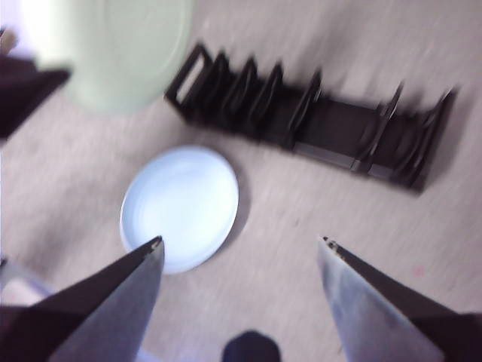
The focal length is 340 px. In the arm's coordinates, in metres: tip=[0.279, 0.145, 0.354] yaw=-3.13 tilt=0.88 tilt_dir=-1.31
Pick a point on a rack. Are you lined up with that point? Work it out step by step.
Rack: at (316, 121)
Spot straight below the gripper: (320, 321)
Error right in the image: about 0.021 m
Error up in the image: about 0.286 m
Image right, in the arm's axes = (cos(yaw), sin(yaw)) = (cos(-3.13), sin(-3.13)) = (-1.000, -0.012)
Image up, in the arm's axes = (-sin(yaw), cos(yaw)) = (0.012, -1.000)
Move = error right * image right + error up * image up = 0.021 * (-1.000, -0.012) + 0.286 * (0.012, -1.000) = (-0.018, -0.286) m
Target = tip + move = (0.279, 0.145) + (-0.018, -0.286) = (0.261, -0.141) m
Distance to move = sqrt((-0.018)^2 + (-0.286)^2) = 0.287 m
Lined up (within 0.02 m)? 0.287 >= 0.02, so no
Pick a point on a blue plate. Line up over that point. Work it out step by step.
Blue plate: at (181, 206)
Spot straight below the gripper: (320, 321)
Error right in the image: about -0.204 m
Error up in the image: about 0.173 m
Image right, in the arm's axes = (cos(yaw), sin(yaw)) = (cos(-3.13), sin(-3.13)) = (-1.000, -0.012)
Image up, in the arm's axes = (-sin(yaw), cos(yaw)) = (0.012, -1.000)
Move = error right * image right + error up * image up = -0.204 * (-1.000, -0.012) + 0.173 * (0.012, -1.000) = (0.206, -0.171) m
Target = tip + move = (0.279, 0.145) + (0.206, -0.171) = (0.485, -0.026) m
Distance to move = sqrt(0.206^2 + (-0.171)^2) = 0.268 m
Already lined up (within 0.02 m)? 0.268 >= 0.02, so no
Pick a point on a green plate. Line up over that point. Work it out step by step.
Green plate: at (114, 45)
Spot straight below the gripper: (320, 321)
Error right in the image: about -0.151 m
Error up in the image: about 0.223 m
Image right, in the arm's axes = (cos(yaw), sin(yaw)) = (cos(-3.13), sin(-3.13)) = (-1.000, -0.012)
Image up, in the arm's axes = (-sin(yaw), cos(yaw)) = (0.012, -1.000)
Move = error right * image right + error up * image up = -0.151 * (-1.000, -0.012) + 0.223 * (0.012, -1.000) = (0.154, -0.221) m
Target = tip + move = (0.279, 0.145) + (0.154, -0.221) = (0.433, -0.076) m
Distance to move = sqrt(0.154^2 + (-0.221)^2) = 0.269 m
Already lined up (within 0.02 m)? 0.269 >= 0.02, so no
